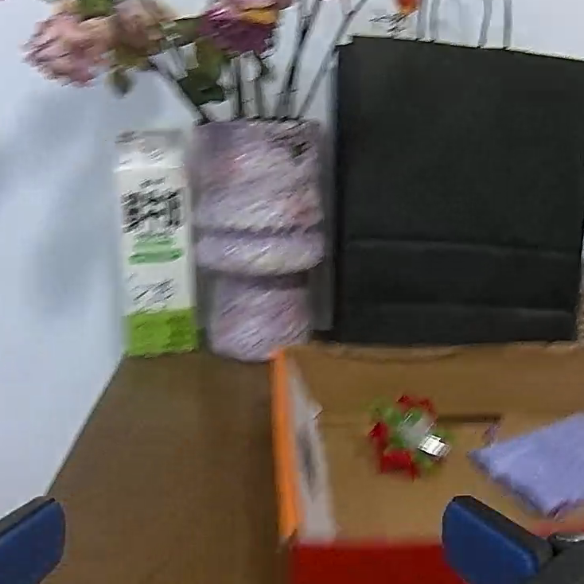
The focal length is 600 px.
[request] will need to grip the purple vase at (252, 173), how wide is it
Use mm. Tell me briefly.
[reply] The purple vase at (252, 173) has a width of 127 mm.
